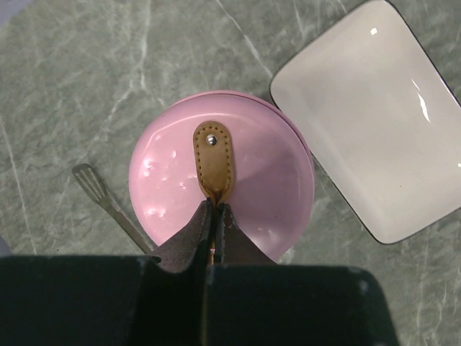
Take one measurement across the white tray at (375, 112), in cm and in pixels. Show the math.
Physical size ≈ 24.9 cm
Edges: (321, 36), (449, 212)
Apparent size = √((449 - 321)² + (212 - 36)²) = 218 px
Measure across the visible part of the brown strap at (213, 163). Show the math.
Physical size ≈ 2.0 cm
Edges: (196, 165), (233, 161)
Apparent size = √((233 - 196)² + (165 - 161)²) = 37 px
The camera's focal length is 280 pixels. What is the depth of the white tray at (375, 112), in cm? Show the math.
Distance = focal length · physical size / apparent size = 280 · 24.9 / 218 = 32.0 cm
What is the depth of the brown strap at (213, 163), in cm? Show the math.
Distance = focal length · physical size / apparent size = 280 · 2.0 / 37 = 15.1 cm
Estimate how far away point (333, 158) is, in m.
0.33
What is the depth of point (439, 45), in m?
0.31
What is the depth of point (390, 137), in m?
0.33
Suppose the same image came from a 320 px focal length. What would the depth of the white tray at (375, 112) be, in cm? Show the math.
Distance = focal length · physical size / apparent size = 320 · 24.9 / 218 = 36.6 cm
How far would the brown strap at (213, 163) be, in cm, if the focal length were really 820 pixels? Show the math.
Distance = focal length · physical size / apparent size = 820 · 2.0 / 37 = 44.3 cm
